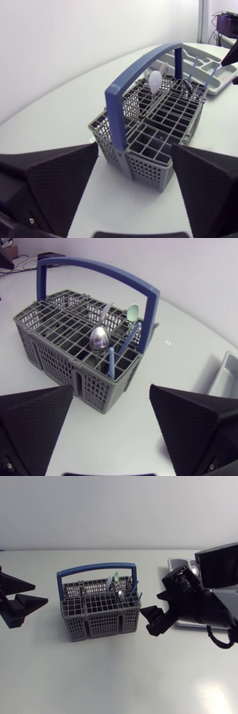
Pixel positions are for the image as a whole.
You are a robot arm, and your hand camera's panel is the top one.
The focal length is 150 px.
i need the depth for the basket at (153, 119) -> 0.238 m.
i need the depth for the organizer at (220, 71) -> 0.496 m.
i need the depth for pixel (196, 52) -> 0.628 m.
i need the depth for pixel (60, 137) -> 0.409 m.
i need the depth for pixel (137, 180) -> 0.267 m.
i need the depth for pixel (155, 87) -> 0.275 m.
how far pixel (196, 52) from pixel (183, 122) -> 0.600 m.
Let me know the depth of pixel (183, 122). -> 0.223 m.
